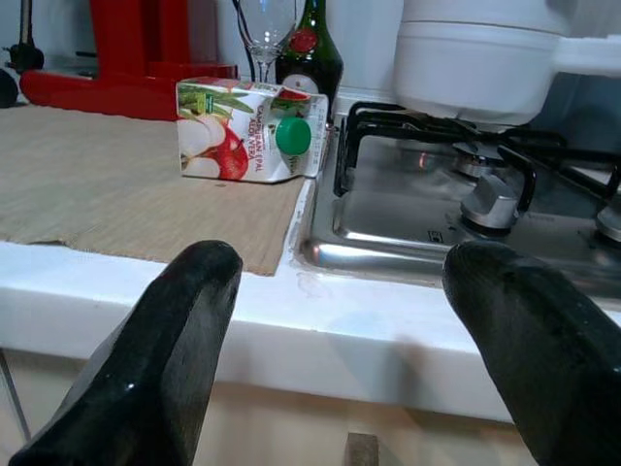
Q1. Measure how far the dark bottle seen at (310, 54) and the carton seen at (242, 130) are from each other. Give it in mm.
A1. Somewhere around 314 millimetres.

Q2. Check if the dark bottle seen at (310, 54) is closer to camera than the spot at (204, 90). Write 1 for yes and 0 for no.
A2. 0

Q3. The spot at (248, 426) and the carton seen at (242, 130): which one is nearer to the camera?
A3. The nearer one is the spot at (248, 426).

Q4. Need depth of the spot at (357, 343) from the camera. Give it in mm.
A4. Approximately 155 millimetres.

Q5. How much distance lies between the spot at (357, 343) and the spot at (273, 81), point to point? Give it in mm.
A5. I get 507 millimetres.

Q6. Is it the case that the spot at (375, 450) lies farther from the camera than the spot at (296, 330)? Write 1 for yes and 0 for no.
A6. 1

